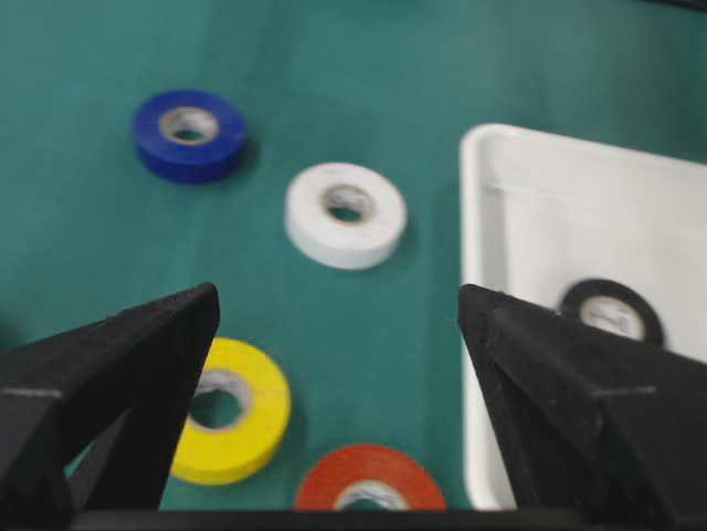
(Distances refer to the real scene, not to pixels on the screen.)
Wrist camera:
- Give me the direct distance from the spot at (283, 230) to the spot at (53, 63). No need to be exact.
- The segment joining the spot at (283, 230) and the spot at (53, 63) has a length of 22 centimetres.
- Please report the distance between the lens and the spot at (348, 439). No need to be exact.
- The distance between the lens and the spot at (348, 439) is 37 centimetres.
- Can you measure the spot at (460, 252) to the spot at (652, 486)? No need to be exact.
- The 3D distance between the spot at (460, 252) and the spot at (652, 486) comes to 40 centimetres.
